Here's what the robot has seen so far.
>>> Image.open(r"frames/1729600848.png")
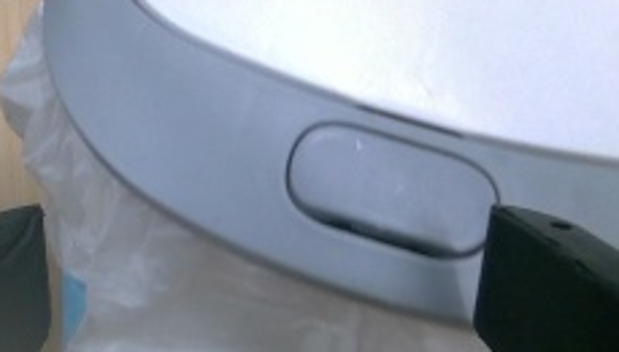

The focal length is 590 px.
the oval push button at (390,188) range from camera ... 118 mm
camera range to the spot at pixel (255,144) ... 118 mm
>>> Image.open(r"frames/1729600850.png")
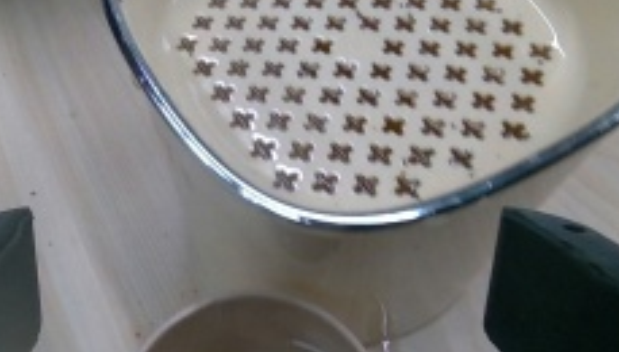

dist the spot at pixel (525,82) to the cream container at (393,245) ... 76 mm
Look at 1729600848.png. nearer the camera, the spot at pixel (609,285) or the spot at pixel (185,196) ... the spot at pixel (609,285)
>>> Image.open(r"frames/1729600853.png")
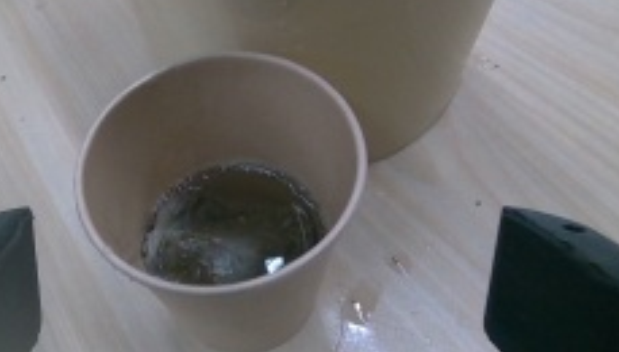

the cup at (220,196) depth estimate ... 193 mm
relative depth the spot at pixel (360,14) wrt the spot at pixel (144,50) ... -111 mm
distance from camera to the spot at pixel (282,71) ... 166 mm
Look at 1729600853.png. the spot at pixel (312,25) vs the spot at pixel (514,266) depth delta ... 74 mm
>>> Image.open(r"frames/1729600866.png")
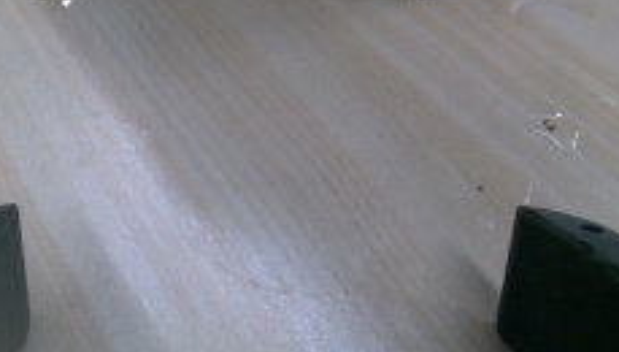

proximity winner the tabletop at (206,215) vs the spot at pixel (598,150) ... the tabletop at (206,215)
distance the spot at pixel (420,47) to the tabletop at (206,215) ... 64 mm
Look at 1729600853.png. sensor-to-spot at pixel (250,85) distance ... 173 mm
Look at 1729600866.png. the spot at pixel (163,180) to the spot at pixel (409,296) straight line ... 51 mm
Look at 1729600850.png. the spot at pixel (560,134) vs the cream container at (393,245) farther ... the spot at pixel (560,134)
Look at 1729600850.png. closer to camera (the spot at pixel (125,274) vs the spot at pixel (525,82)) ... the spot at pixel (525,82)
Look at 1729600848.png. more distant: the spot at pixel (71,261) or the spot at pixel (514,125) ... the spot at pixel (71,261)
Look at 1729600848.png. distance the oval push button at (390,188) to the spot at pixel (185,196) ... 40 mm
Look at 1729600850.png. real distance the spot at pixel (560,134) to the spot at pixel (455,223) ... 49 mm
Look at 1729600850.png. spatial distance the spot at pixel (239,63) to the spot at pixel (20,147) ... 166 mm
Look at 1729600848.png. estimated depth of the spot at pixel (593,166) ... 127 mm
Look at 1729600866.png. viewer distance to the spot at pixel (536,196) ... 123 mm
